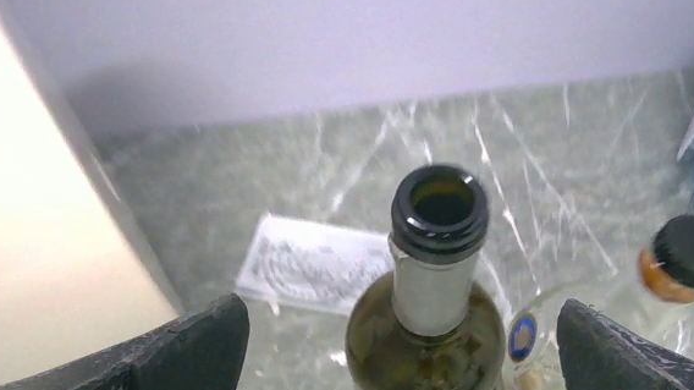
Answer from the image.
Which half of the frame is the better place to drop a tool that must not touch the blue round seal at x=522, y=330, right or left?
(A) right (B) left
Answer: (B) left
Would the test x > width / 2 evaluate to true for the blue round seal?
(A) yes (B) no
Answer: (A) yes
